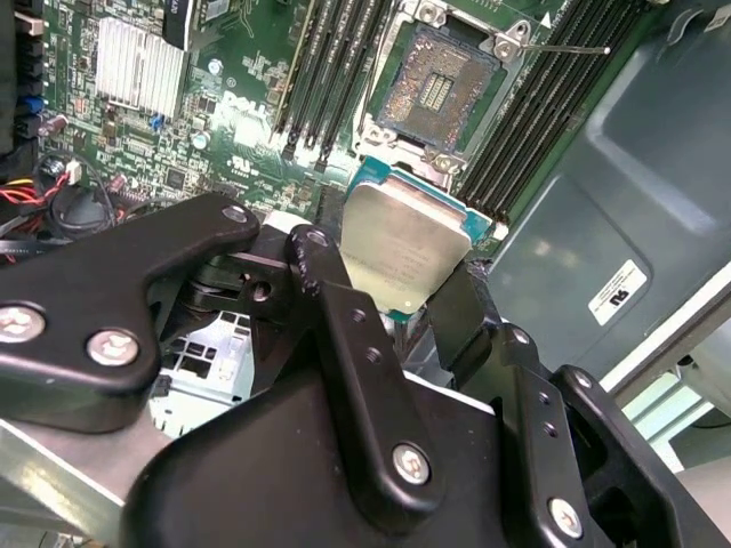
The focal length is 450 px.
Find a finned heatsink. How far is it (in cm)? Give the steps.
Location: (141, 69)
Opposite edges: (97, 57), (183, 78)
Size in pixels = sqrt((183 - 97)^2 + (78 - 57)^2) = 89 px
Physical size: about 4.7 cm
Distance from the camera = focal length * physical size / size in pixels = 450 * 4.7 / 89 = 23.8 cm
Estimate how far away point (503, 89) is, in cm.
25.8
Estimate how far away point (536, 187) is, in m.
0.294
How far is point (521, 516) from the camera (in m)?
0.067
